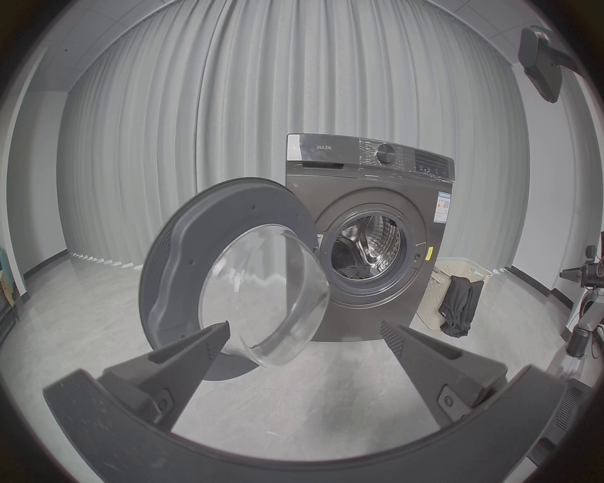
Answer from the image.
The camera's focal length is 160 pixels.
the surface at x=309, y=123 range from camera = 85.0 cm.
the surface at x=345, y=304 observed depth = 60.7 cm.
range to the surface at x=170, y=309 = 17.4 cm.
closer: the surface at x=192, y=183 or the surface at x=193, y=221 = The surface at x=193, y=221.
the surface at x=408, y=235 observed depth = 50.9 cm.
